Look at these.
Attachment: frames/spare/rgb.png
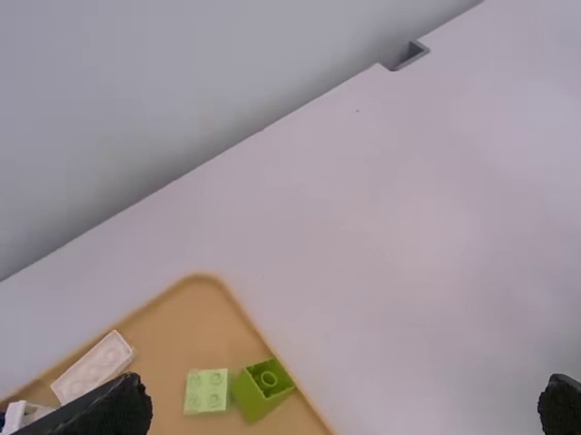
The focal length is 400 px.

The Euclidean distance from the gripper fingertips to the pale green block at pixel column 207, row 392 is 25 centimeters.
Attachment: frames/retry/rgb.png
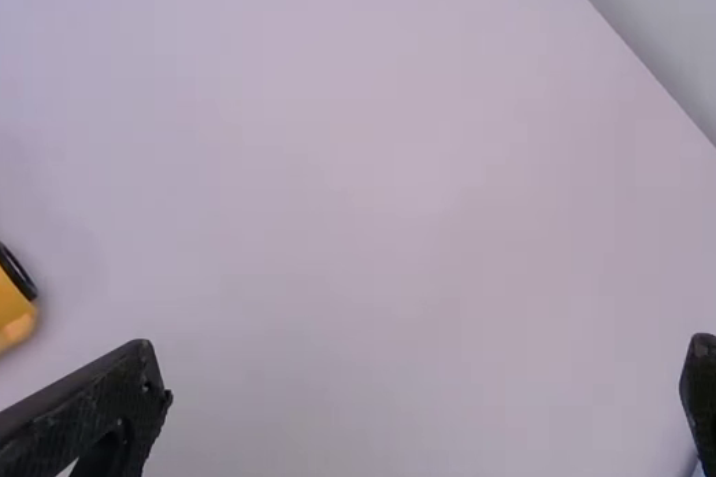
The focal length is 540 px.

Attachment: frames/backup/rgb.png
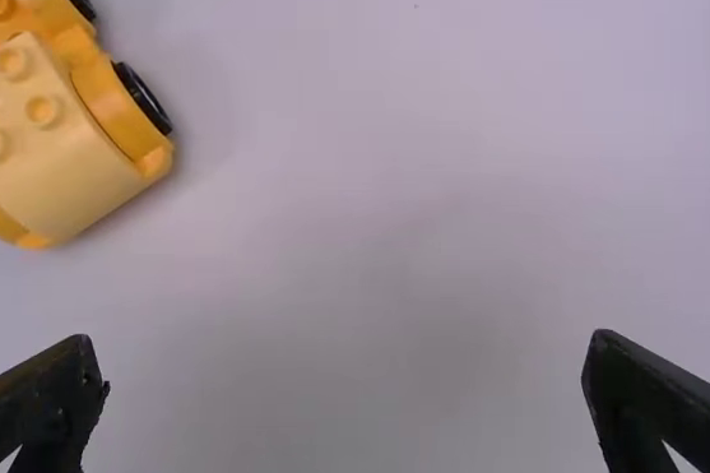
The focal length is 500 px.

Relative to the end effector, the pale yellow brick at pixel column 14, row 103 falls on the left.
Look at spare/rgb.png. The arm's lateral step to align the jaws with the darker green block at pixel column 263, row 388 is 6 centimeters left.
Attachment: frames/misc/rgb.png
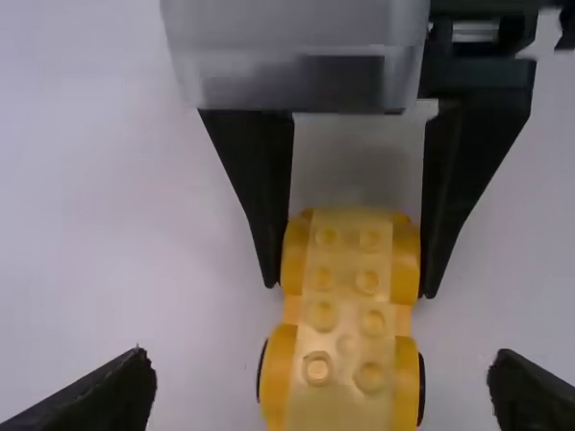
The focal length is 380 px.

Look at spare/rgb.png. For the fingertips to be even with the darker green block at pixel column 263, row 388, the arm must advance 16 centimeters.
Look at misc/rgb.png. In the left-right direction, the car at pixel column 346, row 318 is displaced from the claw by 1 centimeter right.
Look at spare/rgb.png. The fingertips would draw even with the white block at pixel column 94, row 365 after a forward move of 19 centimeters.
